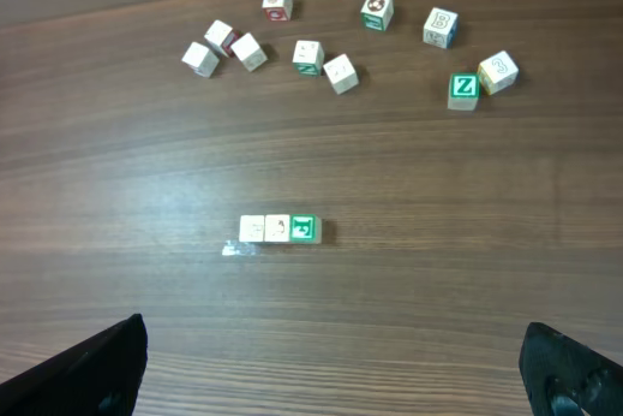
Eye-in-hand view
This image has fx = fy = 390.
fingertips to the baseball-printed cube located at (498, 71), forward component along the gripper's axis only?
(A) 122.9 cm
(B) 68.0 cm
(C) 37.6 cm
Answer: (C)
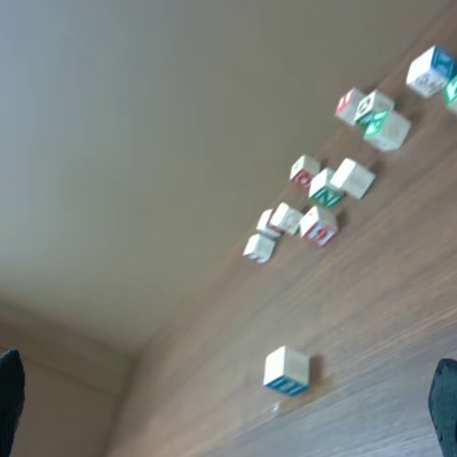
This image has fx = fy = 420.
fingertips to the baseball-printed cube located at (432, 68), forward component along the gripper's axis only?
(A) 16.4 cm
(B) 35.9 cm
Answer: (B)
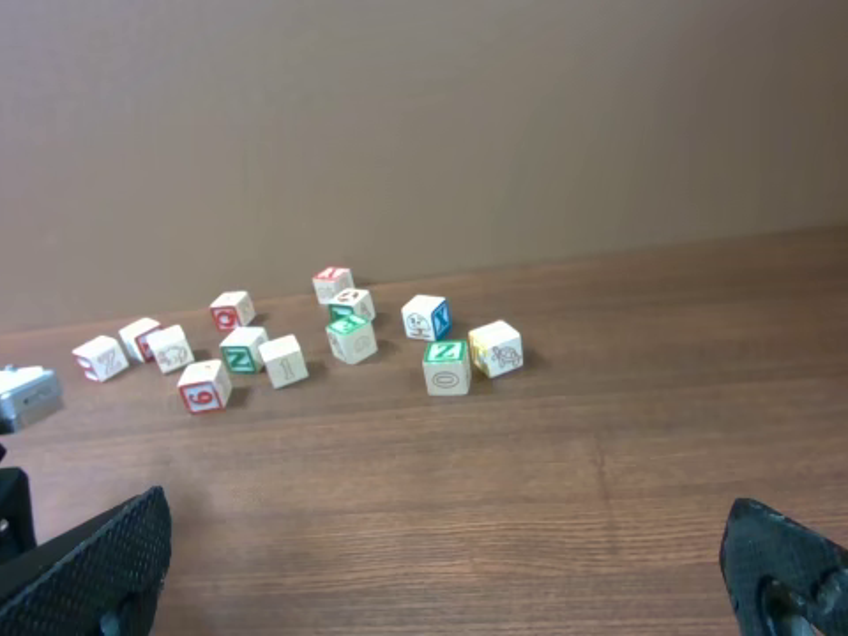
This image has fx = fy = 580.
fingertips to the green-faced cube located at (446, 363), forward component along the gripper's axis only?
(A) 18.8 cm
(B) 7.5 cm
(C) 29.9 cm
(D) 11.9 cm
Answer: (C)
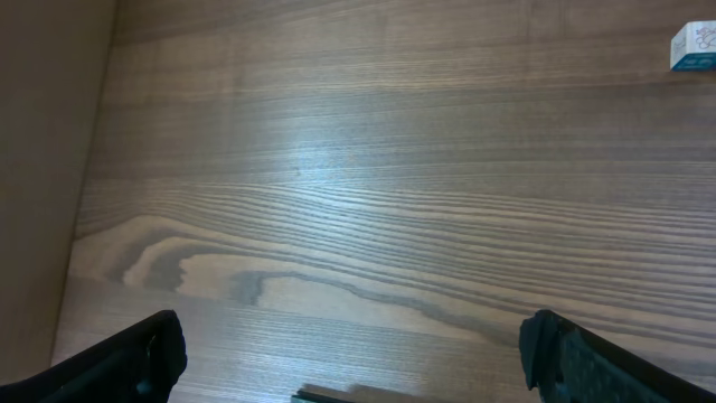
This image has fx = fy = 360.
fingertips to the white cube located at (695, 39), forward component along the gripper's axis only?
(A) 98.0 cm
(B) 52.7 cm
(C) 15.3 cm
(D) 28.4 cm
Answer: (D)
